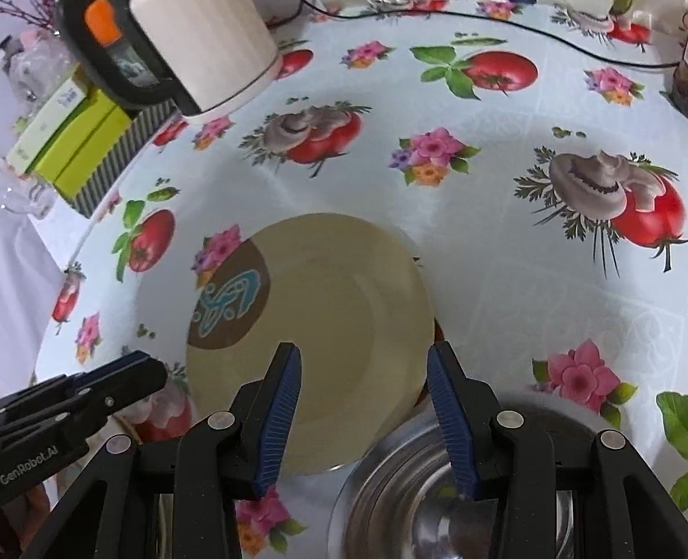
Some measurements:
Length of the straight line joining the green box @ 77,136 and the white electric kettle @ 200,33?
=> About 23.9 cm, straight-line.
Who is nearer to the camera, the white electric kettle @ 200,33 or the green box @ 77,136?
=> The white electric kettle is nearer.
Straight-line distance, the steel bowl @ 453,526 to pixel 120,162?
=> They're about 51.7 cm apart.
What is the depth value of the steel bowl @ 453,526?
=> About 13.3 cm.
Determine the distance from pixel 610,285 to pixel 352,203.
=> Looks like 16.7 cm.
